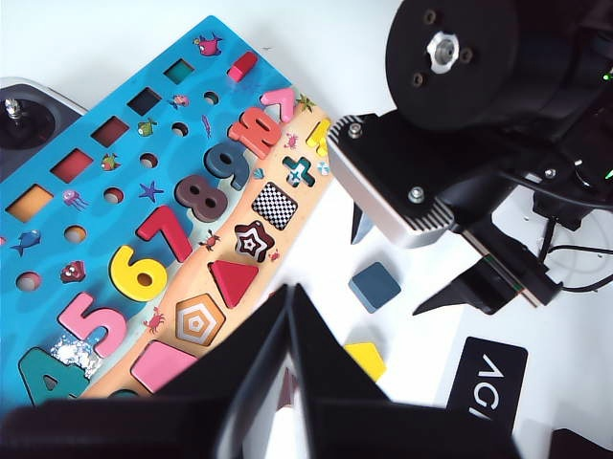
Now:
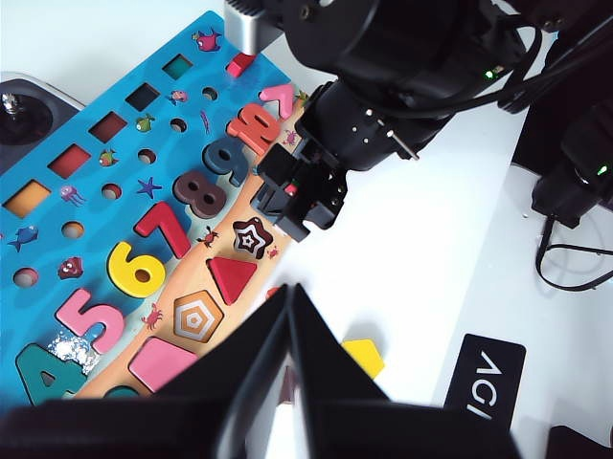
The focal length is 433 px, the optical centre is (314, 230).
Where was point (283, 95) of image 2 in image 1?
[284, 98]
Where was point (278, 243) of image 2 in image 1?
[279, 246]
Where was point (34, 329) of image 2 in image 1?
[37, 333]
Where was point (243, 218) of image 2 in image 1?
[245, 221]
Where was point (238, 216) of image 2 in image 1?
[240, 220]
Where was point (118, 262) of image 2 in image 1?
[120, 266]
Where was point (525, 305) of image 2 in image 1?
[527, 308]
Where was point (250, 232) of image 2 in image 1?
[251, 236]
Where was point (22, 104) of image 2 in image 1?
[25, 109]
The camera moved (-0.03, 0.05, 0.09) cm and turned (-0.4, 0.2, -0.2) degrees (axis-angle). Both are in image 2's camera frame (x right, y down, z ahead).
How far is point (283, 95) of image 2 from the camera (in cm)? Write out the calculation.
Match in image 1: (284, 98)
Lens distortion: small
Without the rotation = (284, 98) rotated by (0.4, -0.2, 0.2) degrees = (283, 95)
Disparity in x = 283 - 283 = 0 px, too small to triangulate
Depth by eye ≈ 43.6 cm
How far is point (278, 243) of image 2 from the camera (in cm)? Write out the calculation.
Match in image 1: (279, 246)
Lens distortion: small
Without the rotation = (279, 246) rotated by (0.4, -0.2, 0.2) degrees = (277, 243)
Disparity in x = 277 - 278 = -1 px, too small to triangulate
Depth by eye ≈ 38.0 cm
